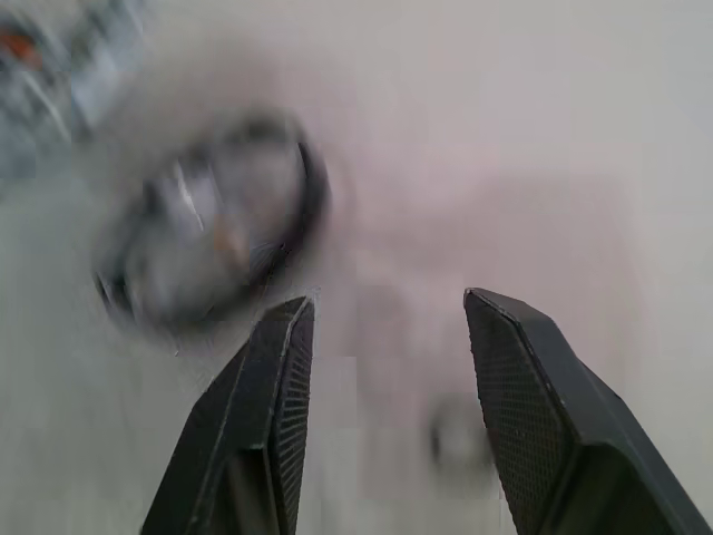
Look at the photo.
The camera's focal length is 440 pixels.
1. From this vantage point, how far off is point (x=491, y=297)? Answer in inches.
Roughly 4 in
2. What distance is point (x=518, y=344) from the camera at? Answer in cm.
Roughly 7 cm
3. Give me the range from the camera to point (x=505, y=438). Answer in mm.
Roughly 76 mm
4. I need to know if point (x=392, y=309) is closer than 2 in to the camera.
No
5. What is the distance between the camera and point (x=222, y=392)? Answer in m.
Roughly 0.07 m
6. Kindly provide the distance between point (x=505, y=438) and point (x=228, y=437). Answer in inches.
Roughly 2 in
